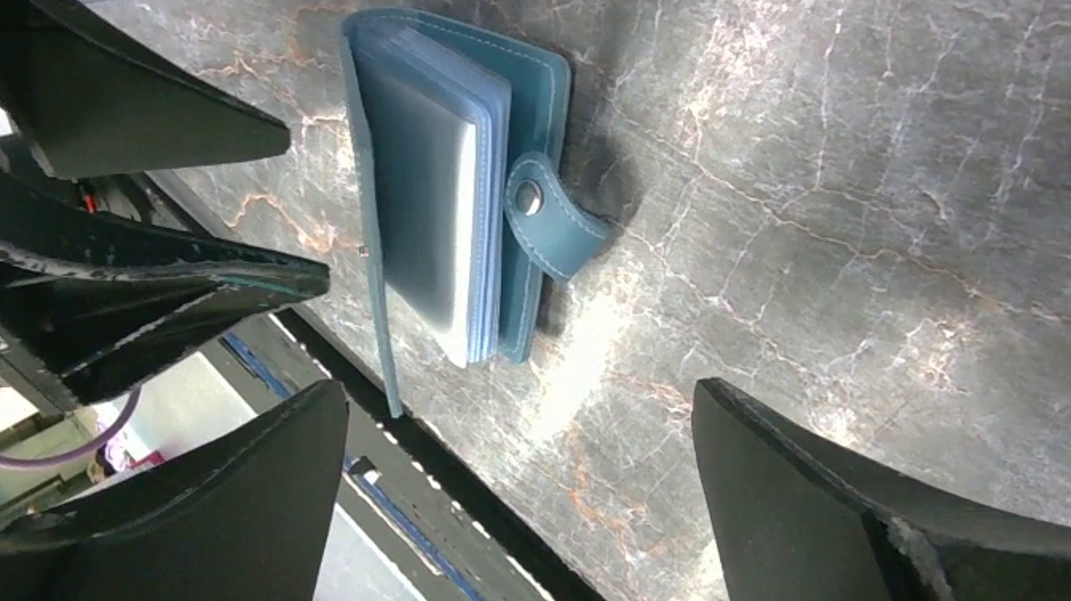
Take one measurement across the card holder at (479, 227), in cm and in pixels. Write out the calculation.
True span ≈ 11.1 cm
Edges: (459, 23), (500, 355)
Span in pixels = sqrt((500 - 459)^2 + (355 - 23)^2) = 335 px
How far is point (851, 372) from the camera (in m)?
0.17
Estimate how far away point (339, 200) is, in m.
0.29
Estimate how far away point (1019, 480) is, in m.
0.15
